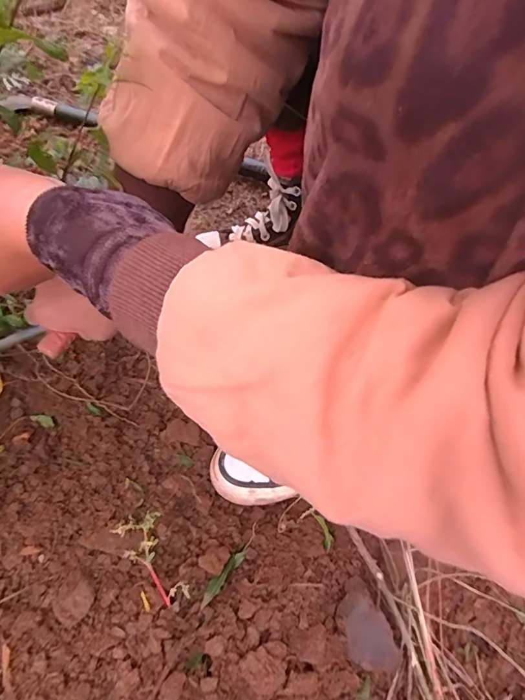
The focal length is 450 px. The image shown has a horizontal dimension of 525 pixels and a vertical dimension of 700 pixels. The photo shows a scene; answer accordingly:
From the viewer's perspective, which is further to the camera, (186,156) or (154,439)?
(154,439)

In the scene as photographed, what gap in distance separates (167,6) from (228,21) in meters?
0.037

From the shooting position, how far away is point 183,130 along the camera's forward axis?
28.7 cm

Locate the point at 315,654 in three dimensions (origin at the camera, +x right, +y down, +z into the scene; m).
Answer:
(0.039, 0.223, 0.331)

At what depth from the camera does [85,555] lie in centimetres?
38.3

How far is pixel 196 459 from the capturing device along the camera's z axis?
0.457m

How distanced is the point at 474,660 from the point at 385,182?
385 mm

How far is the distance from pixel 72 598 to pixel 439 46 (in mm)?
406

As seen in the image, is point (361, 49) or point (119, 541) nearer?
point (361, 49)

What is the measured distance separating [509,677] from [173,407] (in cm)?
36.8

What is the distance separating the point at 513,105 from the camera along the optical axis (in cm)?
9.7

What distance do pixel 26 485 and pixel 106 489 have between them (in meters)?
0.078

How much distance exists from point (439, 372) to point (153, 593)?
0.331m

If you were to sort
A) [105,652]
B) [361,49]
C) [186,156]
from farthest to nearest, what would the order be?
[105,652] > [186,156] > [361,49]

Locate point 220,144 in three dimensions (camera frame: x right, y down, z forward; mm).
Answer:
(-28, -138, 302)

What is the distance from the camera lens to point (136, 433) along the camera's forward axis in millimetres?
460

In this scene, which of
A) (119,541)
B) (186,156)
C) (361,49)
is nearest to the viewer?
(361,49)

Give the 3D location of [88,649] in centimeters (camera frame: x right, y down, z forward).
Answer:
(-13.0, 22.3, 33.7)

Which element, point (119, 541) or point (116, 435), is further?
point (116, 435)

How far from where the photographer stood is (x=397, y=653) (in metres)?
0.335

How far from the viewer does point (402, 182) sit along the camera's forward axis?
0.121m

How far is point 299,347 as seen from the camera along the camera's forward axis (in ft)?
0.474

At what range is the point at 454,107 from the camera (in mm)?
103
